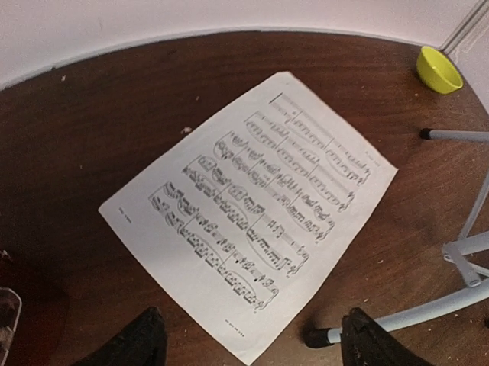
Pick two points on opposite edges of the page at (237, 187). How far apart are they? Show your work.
Actual size ≈ 20.8 cm
Edge pixels: (186, 138), (327, 275)
Size in the image = √((327 − 186)² + (275 − 138)²) = 197 px
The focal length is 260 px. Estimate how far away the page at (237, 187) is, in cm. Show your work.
Depth = focal length × actual size / size in the image = 260 × 20.8 / 197 = 27.5 cm
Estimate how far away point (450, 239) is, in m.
0.29
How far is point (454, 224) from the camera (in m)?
0.30
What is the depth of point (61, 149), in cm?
24.1
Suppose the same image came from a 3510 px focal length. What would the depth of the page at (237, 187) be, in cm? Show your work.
Depth = focal length × actual size / size in the image = 3510 × 20.8 / 197 = 370.6 cm
